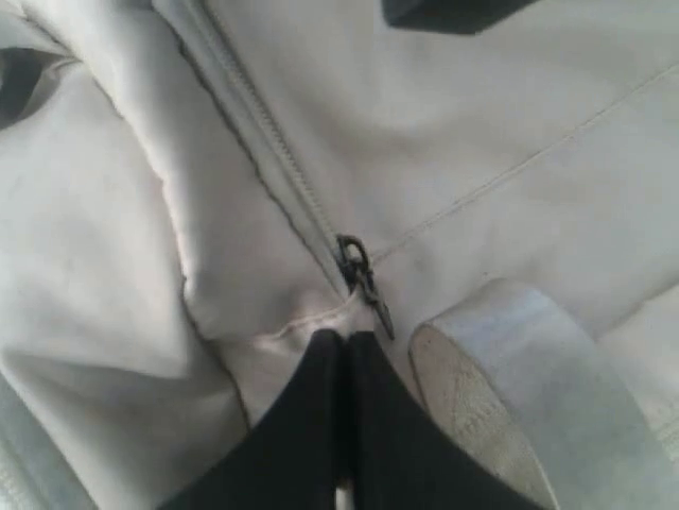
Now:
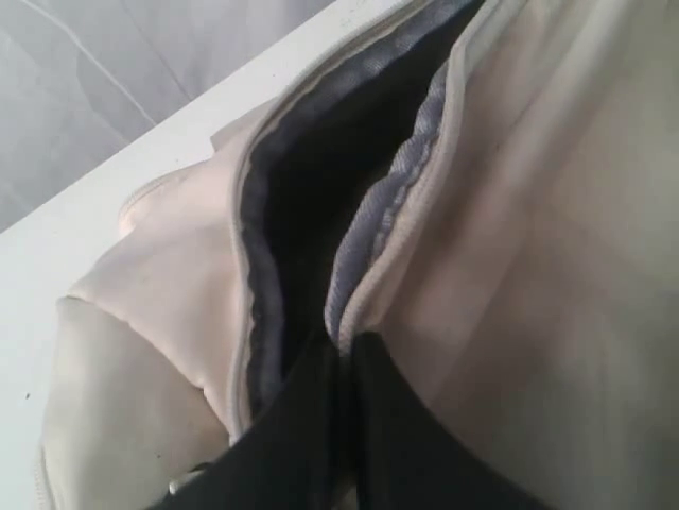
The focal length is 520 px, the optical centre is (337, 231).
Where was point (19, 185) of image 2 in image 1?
out of view
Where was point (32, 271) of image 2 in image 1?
out of view
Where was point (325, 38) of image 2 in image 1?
out of view
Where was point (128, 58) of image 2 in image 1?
out of view
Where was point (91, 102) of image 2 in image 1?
out of view
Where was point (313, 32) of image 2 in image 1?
out of view
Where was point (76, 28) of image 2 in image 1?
out of view
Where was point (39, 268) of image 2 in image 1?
out of view
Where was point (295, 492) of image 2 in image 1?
on the gripper
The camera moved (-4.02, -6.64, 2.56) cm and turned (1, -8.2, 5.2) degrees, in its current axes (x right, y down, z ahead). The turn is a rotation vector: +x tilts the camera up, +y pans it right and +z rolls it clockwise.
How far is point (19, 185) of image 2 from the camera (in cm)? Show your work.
Match in image 1: out of view, so can't triangulate
Depth ≈ 54.2 cm
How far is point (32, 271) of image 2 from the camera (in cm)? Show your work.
Match in image 1: out of view, so can't triangulate
Depth ≈ 44.5 cm
